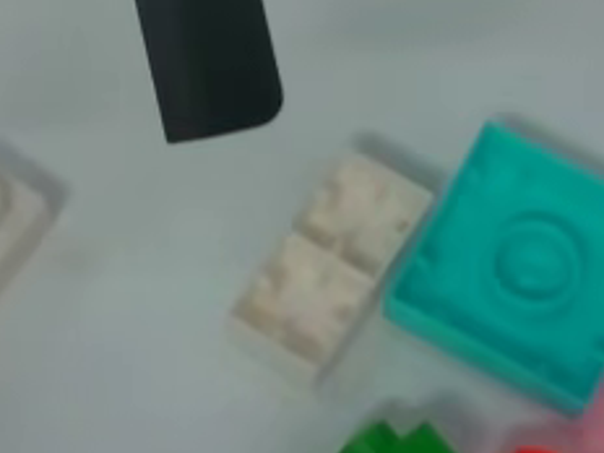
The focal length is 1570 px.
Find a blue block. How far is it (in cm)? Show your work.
Position in the image: (535, 261)
Edge pixels: (479, 365), (583, 167)
Size in pixels = √((583 - 479)² + (365 - 167)²) = 224 px
Real size ≈ 3.3 cm
Distance = focal length · real size / size in pixels = 1570 · 3.3 / 224 = 23.1 cm
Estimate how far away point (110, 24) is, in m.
0.250
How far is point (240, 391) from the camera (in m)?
0.228
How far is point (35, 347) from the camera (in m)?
0.232
